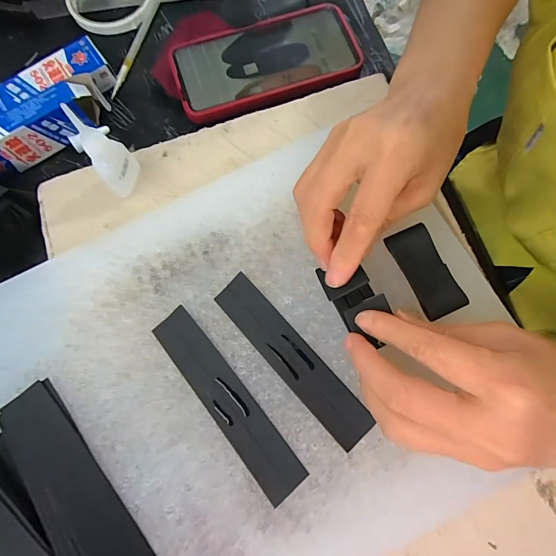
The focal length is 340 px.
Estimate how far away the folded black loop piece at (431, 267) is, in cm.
22.0
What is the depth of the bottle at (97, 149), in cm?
23.2
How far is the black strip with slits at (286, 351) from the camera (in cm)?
21.1
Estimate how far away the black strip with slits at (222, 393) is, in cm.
20.9
